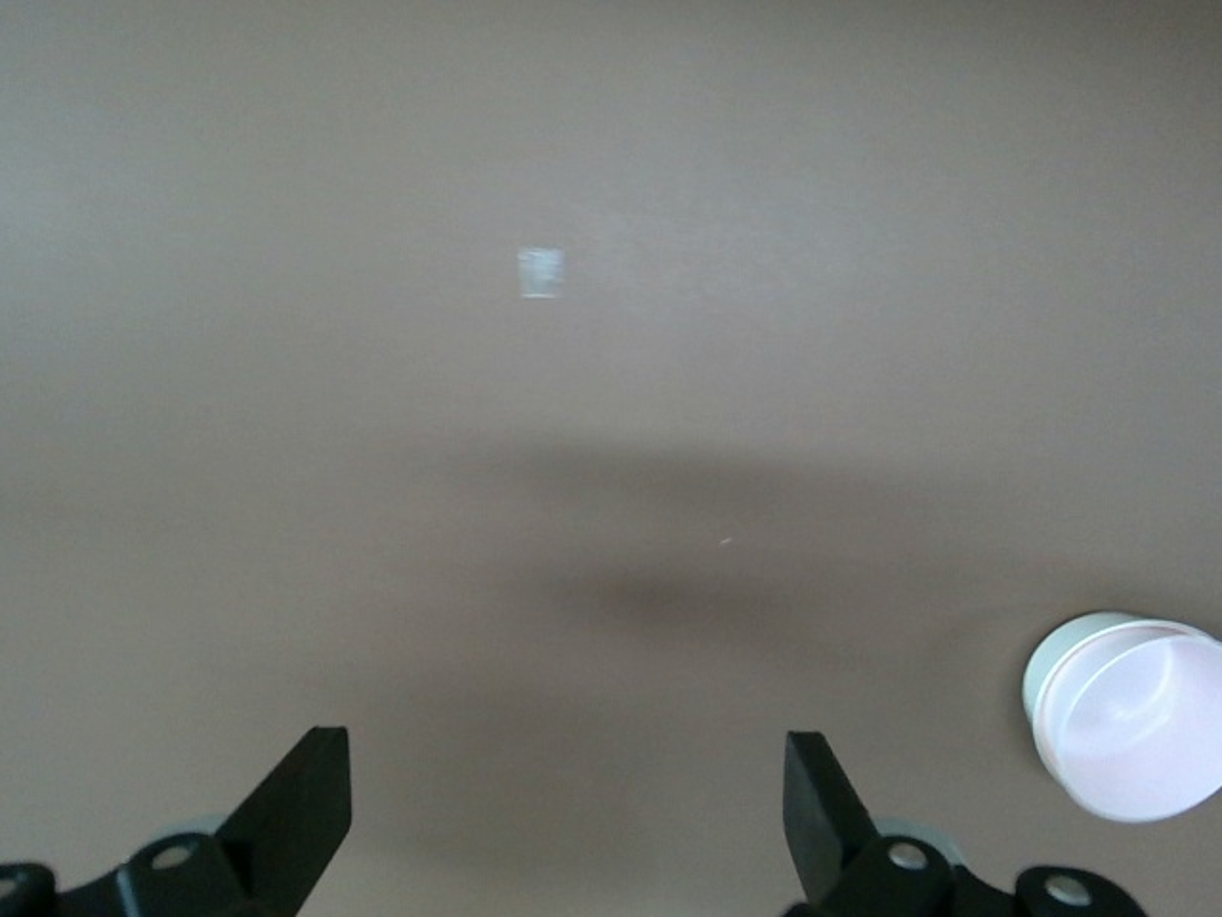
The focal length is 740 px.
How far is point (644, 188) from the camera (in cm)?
45.1
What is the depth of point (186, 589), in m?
0.532
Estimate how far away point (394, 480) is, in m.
0.501
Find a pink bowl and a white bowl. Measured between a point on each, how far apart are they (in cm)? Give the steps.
Pink bowl: at (1140, 726), depth ~ 46.9 cm
White bowl: at (1047, 692), depth ~ 44.7 cm
Offset across the image ~ 7.8 cm
Depth offset = 46.9 - 44.7 = 2.2 cm
Total distance = sqrt(offset across the image**2 + depth offset**2) = sqrt(7.8**2 + 2.2**2) = 8.1 cm
